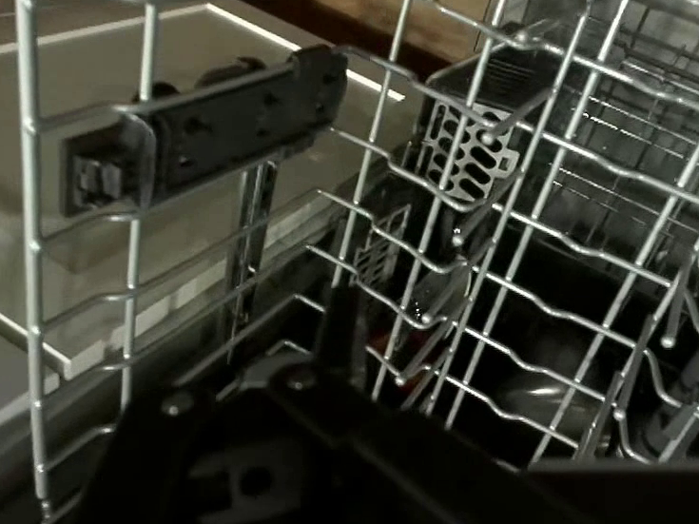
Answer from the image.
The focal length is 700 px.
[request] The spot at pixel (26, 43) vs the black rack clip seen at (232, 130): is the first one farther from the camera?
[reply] no
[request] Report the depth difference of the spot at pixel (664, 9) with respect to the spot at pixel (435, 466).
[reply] 56.0 cm
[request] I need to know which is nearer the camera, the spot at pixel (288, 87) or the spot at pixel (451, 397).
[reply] the spot at pixel (288, 87)
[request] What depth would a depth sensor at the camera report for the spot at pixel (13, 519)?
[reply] 41.5 cm
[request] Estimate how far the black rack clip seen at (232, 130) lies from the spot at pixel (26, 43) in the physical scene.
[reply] 10.7 cm
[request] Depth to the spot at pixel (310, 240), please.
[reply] 63.1 cm
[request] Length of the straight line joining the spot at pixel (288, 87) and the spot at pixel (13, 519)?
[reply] 28.6 cm
